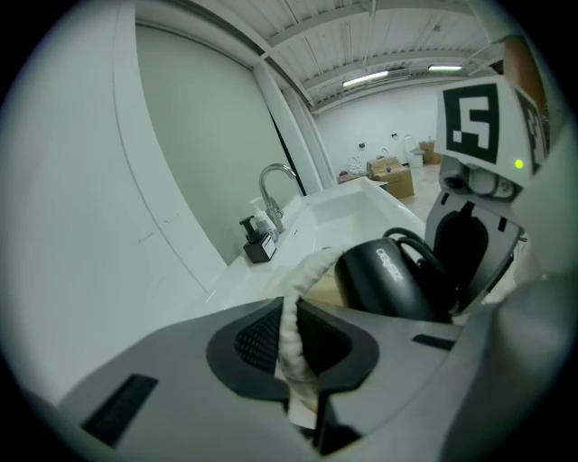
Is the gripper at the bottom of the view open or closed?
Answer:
Closed on a pale cloth
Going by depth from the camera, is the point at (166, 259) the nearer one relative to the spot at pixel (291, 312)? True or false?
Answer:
False
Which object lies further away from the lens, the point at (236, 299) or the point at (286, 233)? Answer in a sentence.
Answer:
Depth comparison of the point at (236, 299) and the point at (286, 233): the farther is the point at (286, 233).
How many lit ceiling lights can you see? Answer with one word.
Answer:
Two
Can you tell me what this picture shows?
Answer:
A gripper pinches a pale cloth near a black, handled container, with a white sink, a curved faucet, a soap dispenser, another gripper bearing a black-and-white marker, and cardboard boxes in the background.
